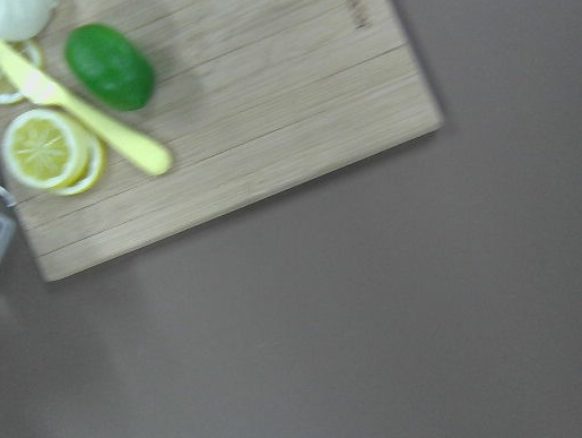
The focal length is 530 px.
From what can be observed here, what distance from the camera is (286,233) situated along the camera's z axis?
40.5 centimetres

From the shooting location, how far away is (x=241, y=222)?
1.347ft

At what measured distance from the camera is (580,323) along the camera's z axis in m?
0.371

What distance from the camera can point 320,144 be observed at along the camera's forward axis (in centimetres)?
38.7

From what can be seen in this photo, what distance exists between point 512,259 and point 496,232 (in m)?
0.023

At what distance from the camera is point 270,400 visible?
405 millimetres

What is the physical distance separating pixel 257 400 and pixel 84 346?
146 millimetres

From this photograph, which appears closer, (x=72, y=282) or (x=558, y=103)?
(x=558, y=103)

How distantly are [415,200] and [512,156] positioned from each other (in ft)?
0.255

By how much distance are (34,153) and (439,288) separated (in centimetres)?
31.7

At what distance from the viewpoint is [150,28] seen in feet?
1.332

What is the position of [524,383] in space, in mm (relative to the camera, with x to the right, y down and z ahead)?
(173, 121, 377)

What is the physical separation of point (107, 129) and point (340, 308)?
0.220 metres

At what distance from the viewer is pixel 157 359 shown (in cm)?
41.9

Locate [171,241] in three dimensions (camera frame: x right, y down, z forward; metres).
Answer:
(-0.094, 0.018, 0.419)

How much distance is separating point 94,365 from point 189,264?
11.3cm

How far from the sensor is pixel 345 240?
1.307 ft

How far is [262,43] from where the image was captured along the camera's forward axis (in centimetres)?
39.4

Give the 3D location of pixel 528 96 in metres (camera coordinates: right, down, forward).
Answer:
(0.174, -0.090, 0.380)

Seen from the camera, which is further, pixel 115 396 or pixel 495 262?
pixel 115 396
